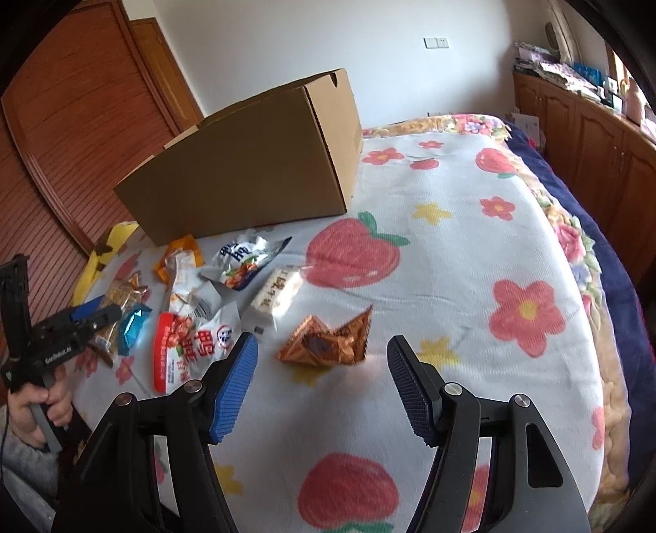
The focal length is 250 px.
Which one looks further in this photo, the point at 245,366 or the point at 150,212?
the point at 150,212

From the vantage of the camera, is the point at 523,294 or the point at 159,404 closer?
the point at 159,404

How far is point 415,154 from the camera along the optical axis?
28.0 centimetres

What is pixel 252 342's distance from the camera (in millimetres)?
111

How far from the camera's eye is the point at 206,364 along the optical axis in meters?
0.154

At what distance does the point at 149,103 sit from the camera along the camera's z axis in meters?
0.763

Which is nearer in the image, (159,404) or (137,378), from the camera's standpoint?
(159,404)

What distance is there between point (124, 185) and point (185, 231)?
11.4 centimetres

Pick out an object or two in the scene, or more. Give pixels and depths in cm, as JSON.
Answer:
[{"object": "copper-foil snack", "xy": [328, 344], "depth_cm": 12.2}]

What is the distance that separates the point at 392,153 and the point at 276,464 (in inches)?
13.47

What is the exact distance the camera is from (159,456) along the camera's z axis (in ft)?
0.379

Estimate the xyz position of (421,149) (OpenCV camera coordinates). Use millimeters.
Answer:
(130, -160, 286)

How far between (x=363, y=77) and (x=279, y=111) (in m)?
1.813

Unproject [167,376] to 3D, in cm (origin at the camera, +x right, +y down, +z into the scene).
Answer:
(-11.8, 8.1, 15.5)

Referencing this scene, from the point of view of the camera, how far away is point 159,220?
0.939ft

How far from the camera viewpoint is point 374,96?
1508mm

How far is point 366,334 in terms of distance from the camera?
0.396 feet

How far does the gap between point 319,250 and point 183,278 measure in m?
0.136
